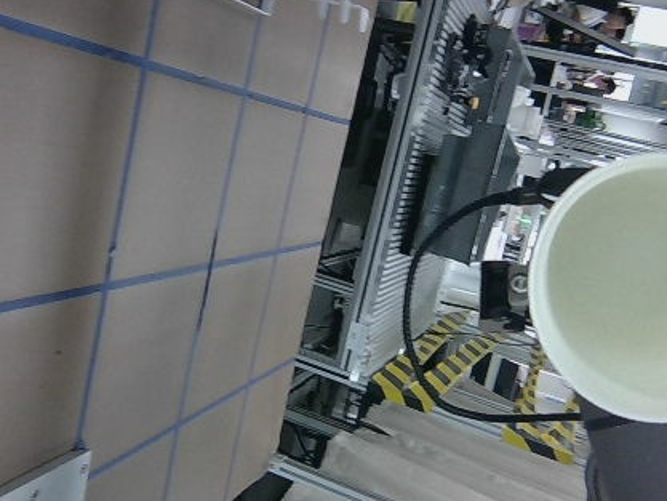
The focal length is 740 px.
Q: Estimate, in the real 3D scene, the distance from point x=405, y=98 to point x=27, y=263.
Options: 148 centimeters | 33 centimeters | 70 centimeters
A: 148 centimeters
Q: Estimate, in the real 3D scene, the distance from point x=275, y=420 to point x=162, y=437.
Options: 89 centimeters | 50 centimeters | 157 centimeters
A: 50 centimeters
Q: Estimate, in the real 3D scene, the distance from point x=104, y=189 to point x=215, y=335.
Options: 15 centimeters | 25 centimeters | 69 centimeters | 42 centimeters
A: 42 centimeters
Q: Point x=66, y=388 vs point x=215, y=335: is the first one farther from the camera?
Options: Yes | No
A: No
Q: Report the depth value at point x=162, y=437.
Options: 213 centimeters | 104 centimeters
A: 104 centimeters
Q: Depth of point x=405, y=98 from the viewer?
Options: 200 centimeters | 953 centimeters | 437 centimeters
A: 200 centimeters
